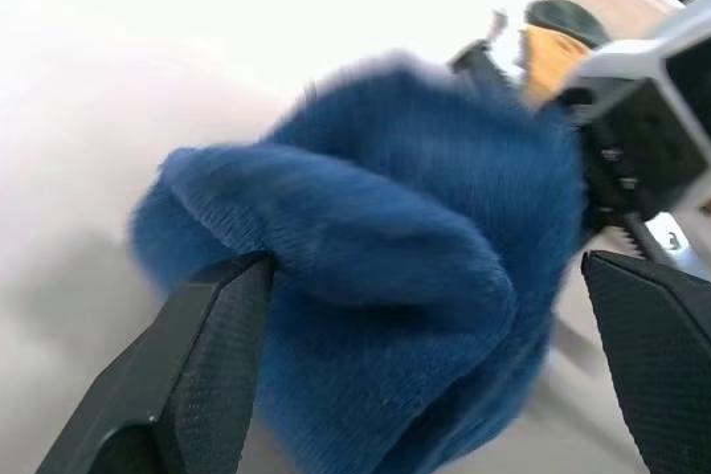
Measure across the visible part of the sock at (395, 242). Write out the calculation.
Real size ≈ 8.6 cm
Edges: (294, 111), (521, 407)
Size in pixels = √((521 - 294)² + (407 - 111)²) = 373 px
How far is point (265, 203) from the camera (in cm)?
9.9
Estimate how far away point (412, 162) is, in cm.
11.7
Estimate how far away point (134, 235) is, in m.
0.129
